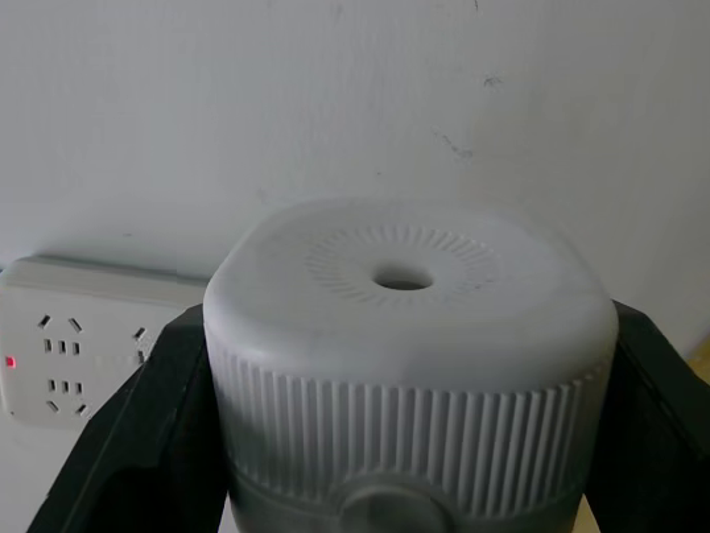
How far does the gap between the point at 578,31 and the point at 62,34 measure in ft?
0.599

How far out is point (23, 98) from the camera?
0.193 m

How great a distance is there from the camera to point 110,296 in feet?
0.713

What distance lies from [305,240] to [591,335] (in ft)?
0.142

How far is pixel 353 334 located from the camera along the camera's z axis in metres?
0.061

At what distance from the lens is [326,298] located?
0.068 metres

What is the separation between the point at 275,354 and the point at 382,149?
0.503ft

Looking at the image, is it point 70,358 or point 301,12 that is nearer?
point 301,12

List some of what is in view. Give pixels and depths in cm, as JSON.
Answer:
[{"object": "mosquito repellent heater", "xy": [405, 315], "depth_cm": 6.4}]

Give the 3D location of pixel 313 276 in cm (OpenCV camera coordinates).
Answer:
(-0.6, 0.1, 7.3)

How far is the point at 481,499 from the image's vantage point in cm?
6.4

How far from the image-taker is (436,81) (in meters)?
0.187

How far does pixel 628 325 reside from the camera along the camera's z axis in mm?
75

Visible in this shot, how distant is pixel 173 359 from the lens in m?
0.070

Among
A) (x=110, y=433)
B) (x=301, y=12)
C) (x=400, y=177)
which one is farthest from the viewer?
(x=400, y=177)

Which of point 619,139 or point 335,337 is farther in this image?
point 619,139

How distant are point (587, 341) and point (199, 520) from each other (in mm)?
54

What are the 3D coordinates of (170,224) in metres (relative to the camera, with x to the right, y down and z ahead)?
(-0.079, -0.018, 0.222)
